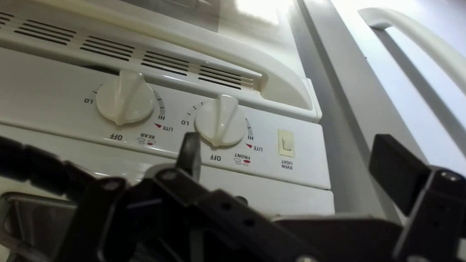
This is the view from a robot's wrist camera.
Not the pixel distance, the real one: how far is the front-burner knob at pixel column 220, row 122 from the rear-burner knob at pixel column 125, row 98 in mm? 87 mm.
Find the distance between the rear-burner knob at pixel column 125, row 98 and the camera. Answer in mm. 277 mm.
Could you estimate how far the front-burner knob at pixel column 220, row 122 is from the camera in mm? 294 mm.
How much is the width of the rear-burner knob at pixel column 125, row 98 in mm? 50 mm.
